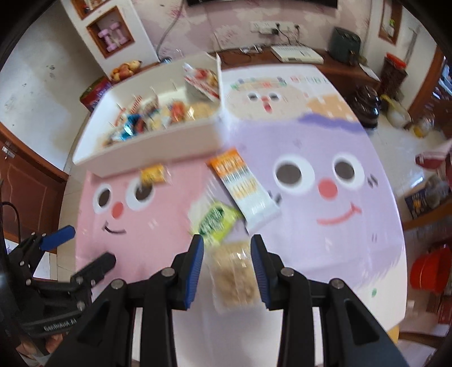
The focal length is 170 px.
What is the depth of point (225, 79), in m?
0.362
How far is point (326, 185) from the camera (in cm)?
23.1
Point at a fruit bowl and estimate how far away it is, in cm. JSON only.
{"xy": [124, 69], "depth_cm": 77.9}
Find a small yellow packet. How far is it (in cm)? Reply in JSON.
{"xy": [152, 174], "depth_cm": 26.8}
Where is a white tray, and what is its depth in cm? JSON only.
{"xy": [147, 146], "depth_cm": 23.6}
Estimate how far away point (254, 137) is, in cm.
28.2
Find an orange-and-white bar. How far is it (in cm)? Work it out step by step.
Pixel: (244, 185)
Edges: (224, 152), (264, 221)
Apparent size = √((264 - 224)² + (221 - 152)²) = 80 px
Actual size ≈ 11.6 cm
Depth = focal length × actual size / apparent size = 170 × 11.6 / 80 = 24.6 cm
